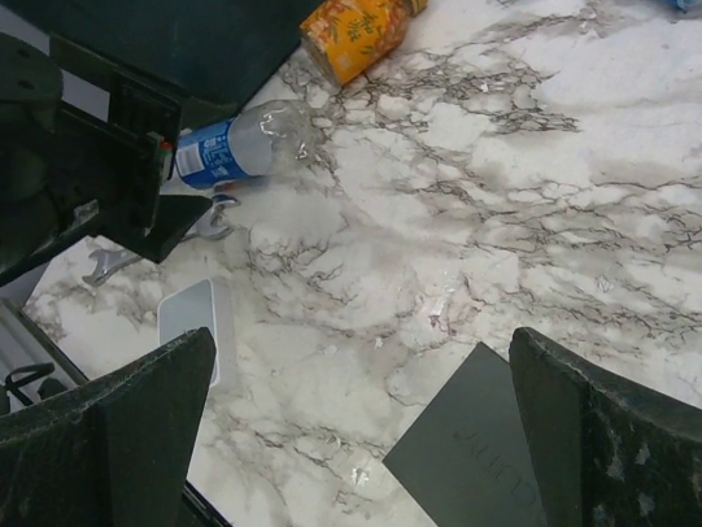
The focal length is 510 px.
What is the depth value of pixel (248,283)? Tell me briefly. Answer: Close to 46.9 cm.
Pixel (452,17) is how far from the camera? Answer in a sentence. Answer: The depth is 45.9 cm.
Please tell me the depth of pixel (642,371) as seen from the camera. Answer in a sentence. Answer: I'd say 28.2 cm.
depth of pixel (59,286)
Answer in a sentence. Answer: I'd estimate 63.0 cm.
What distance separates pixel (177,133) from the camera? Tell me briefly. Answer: Looks like 33.4 cm.
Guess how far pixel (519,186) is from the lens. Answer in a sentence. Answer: It's about 36.4 cm away.
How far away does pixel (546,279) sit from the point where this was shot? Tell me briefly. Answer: 33.0 cm or so.
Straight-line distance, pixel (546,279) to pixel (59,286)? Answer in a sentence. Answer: My estimate is 56.9 cm.
